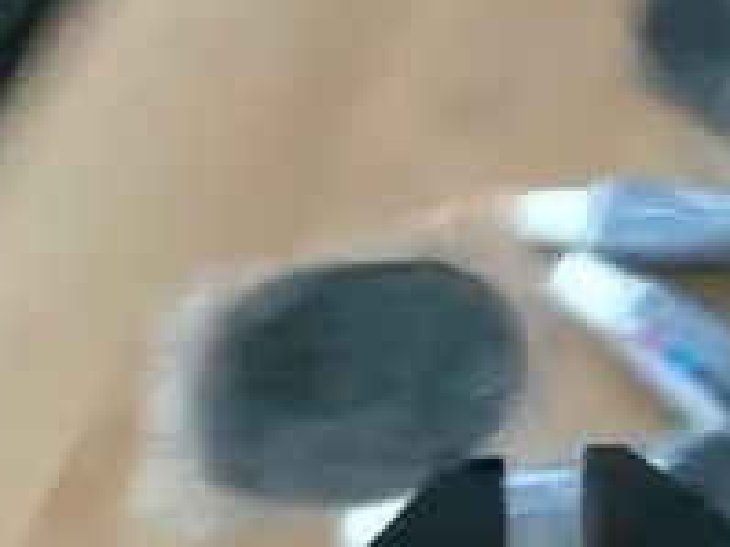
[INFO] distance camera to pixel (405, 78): 40cm.
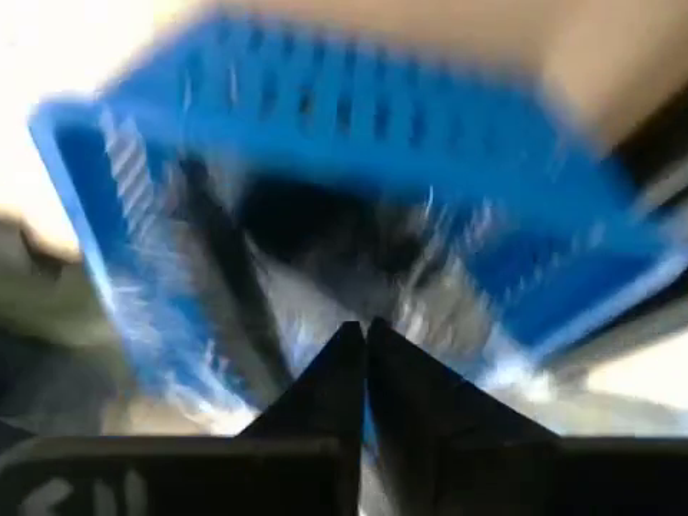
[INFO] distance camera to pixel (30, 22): 12cm.
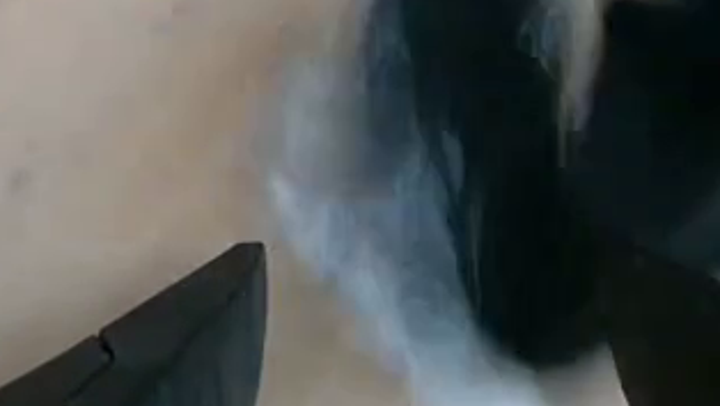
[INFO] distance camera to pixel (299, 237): 11cm.
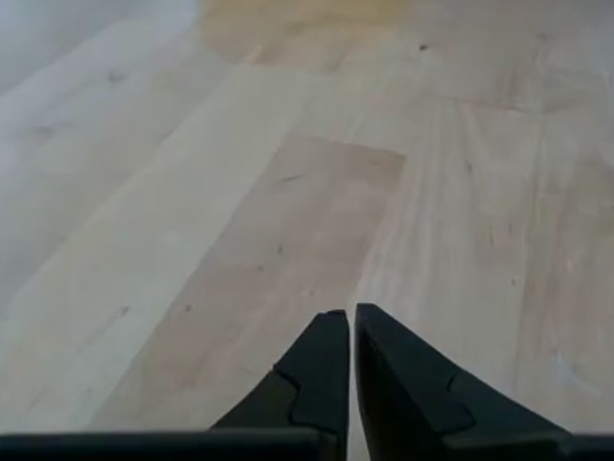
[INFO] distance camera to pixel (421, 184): 18cm.
